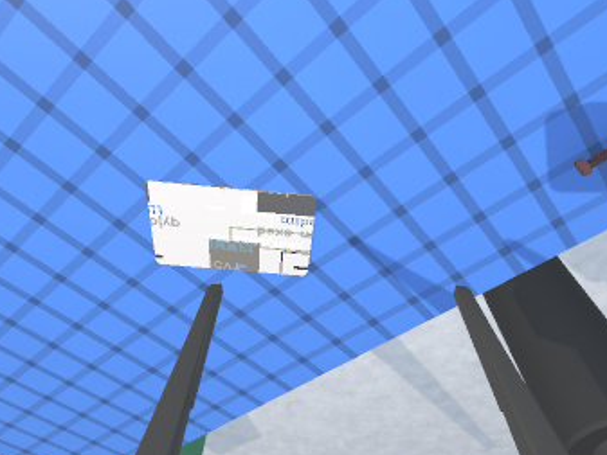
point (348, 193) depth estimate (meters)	0.203
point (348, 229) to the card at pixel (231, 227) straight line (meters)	0.062
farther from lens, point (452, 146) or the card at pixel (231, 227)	card at pixel (231, 227)
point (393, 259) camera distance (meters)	0.227
